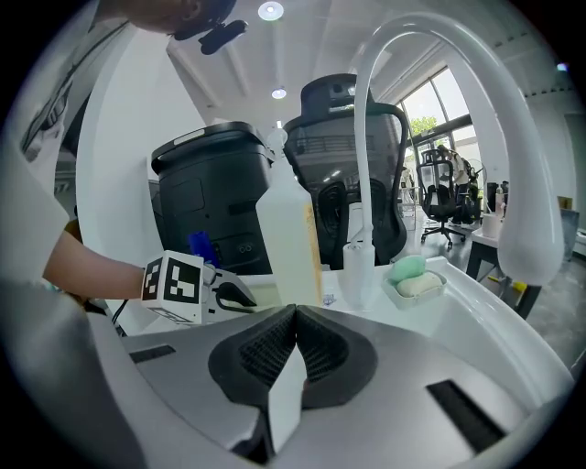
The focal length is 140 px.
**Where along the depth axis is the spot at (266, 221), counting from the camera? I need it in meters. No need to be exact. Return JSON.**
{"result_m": 0.18}

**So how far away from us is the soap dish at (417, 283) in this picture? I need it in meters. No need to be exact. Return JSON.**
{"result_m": 0.21}

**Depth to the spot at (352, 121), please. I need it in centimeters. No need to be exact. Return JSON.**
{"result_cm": 41}

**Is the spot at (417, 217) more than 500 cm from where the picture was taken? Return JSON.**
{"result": false}

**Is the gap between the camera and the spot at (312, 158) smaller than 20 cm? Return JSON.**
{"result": false}

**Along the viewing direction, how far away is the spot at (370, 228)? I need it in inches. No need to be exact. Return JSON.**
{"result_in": 8}

